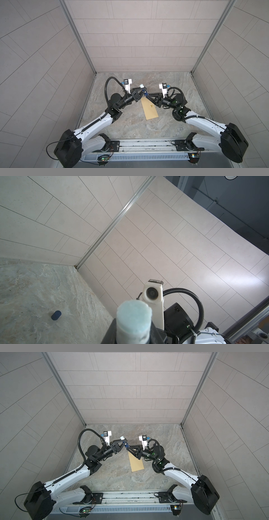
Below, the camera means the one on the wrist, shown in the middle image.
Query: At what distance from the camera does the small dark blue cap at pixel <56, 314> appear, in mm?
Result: 375 mm
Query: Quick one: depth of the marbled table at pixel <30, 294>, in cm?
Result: 38.1 cm
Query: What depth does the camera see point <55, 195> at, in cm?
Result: 43.4 cm
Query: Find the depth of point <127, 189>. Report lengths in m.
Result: 0.712 m
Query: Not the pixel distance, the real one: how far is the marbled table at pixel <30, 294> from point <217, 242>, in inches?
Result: 40.6 in
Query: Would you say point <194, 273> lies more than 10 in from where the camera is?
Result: Yes
